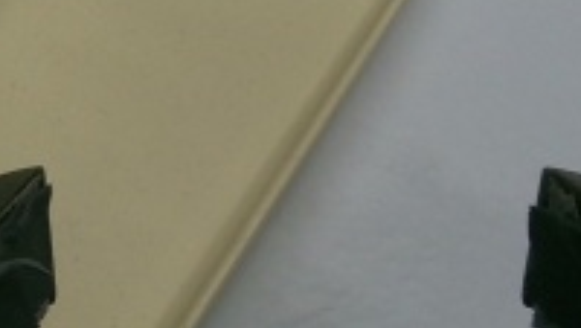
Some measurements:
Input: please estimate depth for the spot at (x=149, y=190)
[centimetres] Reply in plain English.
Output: In this image, the depth of the spot at (x=149, y=190) is roughly 16.0 cm.
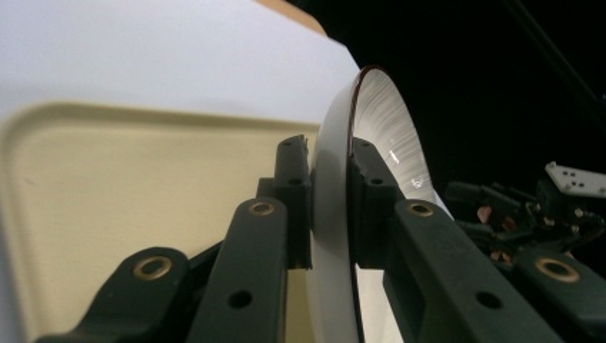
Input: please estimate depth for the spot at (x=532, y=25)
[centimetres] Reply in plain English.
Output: In this image, the depth of the spot at (x=532, y=25) is roughly 100.6 cm.
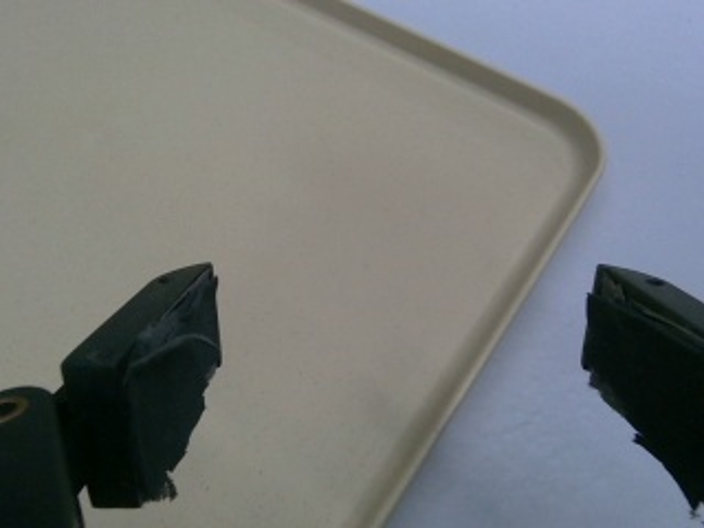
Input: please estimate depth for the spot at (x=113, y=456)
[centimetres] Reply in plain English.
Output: In this image, the depth of the spot at (x=113, y=456) is roughly 6.7 cm.
